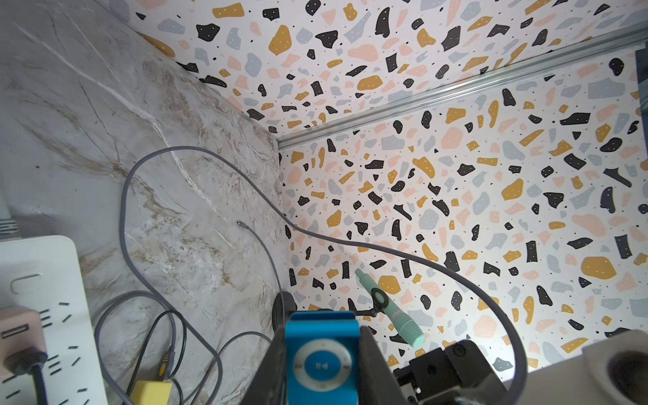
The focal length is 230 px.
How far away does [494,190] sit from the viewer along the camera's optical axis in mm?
630

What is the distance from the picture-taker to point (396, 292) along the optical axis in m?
0.693

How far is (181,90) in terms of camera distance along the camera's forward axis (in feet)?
1.404

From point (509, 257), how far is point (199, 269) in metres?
0.761

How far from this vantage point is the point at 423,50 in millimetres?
504

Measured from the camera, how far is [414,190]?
0.687m

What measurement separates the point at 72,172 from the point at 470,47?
0.745 m

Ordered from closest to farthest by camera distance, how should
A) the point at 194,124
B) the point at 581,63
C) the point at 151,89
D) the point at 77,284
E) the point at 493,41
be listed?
the point at 77,284 → the point at 151,89 → the point at 194,124 → the point at 493,41 → the point at 581,63

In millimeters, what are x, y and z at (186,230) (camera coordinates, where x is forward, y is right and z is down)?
(395, -233, 32)

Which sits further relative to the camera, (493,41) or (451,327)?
(451,327)

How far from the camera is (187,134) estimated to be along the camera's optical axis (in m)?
0.428

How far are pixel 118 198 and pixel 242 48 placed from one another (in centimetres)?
33.5

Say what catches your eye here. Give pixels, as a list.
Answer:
- pink charger (17, 336)
- gray cable (210, 154)

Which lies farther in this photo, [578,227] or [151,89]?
[578,227]

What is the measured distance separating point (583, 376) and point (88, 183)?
1.528 ft

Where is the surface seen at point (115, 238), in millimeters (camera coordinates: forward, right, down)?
(298, -268, 33)

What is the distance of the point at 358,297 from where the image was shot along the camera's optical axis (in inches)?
28.48

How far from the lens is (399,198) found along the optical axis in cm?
69.9
